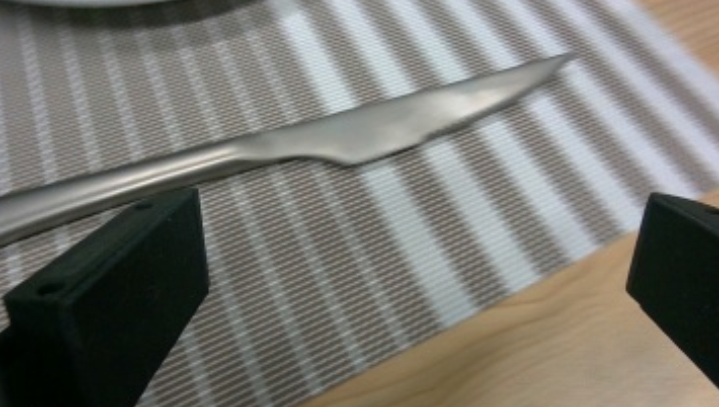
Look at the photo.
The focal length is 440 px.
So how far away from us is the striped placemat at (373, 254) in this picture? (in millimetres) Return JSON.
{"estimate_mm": 131}
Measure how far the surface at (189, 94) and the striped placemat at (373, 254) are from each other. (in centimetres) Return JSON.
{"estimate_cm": 8.7}
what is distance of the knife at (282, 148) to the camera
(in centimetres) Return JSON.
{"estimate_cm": 14.1}
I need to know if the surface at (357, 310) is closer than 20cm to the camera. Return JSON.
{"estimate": true}
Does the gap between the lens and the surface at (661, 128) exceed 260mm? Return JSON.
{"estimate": false}
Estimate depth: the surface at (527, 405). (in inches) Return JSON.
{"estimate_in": 4.5}
